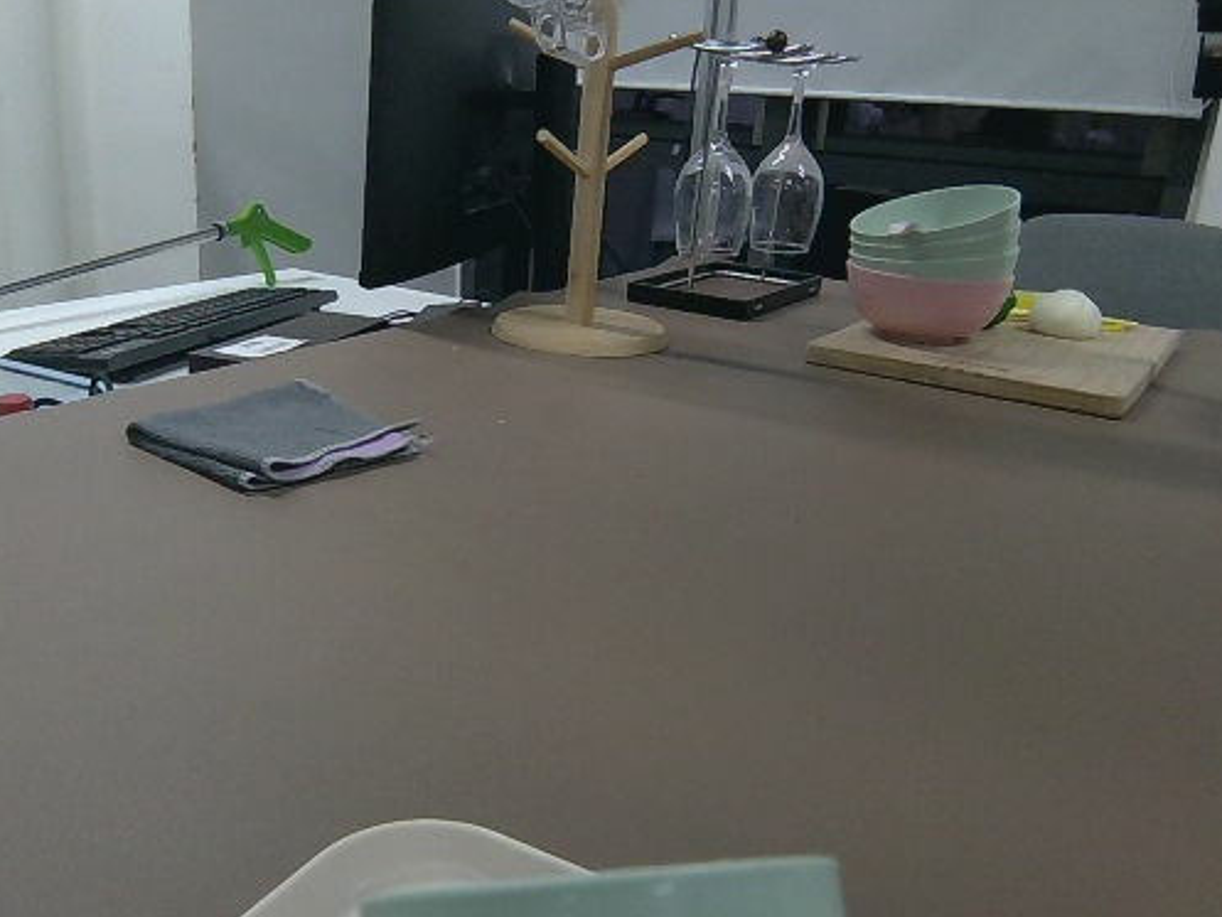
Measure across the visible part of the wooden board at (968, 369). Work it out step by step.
Real span: about 24.3 cm
Opposite edges: (837, 368), (1156, 371)
Span in the image = sqrt((1156 - 837)^2 + (371 - 368)^2) = 319 px
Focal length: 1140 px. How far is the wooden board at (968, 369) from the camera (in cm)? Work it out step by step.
Distance from the camera = focal length * real span / span in the image = 1140 * 24.3 / 319 = 86.8 cm
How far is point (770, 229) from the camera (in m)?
1.21
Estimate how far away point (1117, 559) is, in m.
0.56
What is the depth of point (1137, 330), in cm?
105.5
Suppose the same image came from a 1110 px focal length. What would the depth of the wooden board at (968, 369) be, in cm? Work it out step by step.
Distance from the camera = focal length * real span / span in the image = 1110 * 24.3 / 319 = 84.6 cm
